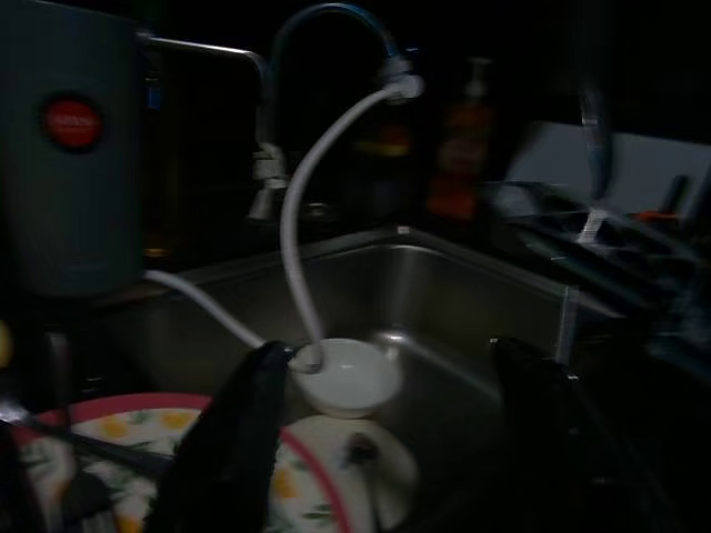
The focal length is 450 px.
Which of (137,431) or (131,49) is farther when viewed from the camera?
(131,49)

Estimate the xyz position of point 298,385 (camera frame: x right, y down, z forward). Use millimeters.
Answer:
(-86, 165, 618)

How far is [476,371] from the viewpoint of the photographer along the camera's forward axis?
2.361 ft

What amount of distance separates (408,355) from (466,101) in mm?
447

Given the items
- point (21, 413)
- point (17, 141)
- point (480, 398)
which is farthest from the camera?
point (480, 398)

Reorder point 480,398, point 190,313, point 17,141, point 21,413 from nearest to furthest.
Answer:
1. point 21,413
2. point 17,141
3. point 190,313
4. point 480,398

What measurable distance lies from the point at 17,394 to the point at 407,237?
58.9 cm

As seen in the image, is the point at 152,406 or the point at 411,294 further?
the point at 411,294

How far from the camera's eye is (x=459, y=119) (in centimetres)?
77.1

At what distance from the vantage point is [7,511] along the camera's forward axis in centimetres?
20.5

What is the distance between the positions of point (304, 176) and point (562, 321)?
0.410 meters

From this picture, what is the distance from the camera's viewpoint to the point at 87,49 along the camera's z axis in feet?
1.153

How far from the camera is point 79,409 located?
0.866 ft

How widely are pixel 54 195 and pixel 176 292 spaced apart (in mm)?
160

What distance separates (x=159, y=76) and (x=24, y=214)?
0.623ft

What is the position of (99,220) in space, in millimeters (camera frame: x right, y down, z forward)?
(-237, -41, 404)

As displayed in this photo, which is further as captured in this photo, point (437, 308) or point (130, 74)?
point (437, 308)

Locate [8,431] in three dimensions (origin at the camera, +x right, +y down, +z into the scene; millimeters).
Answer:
(-188, 88, 237)

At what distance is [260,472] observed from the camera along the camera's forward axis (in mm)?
80

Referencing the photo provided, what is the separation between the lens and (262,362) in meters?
0.093

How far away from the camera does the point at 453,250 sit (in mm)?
745

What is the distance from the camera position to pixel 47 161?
36.6 cm

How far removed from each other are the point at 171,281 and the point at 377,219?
0.391 meters
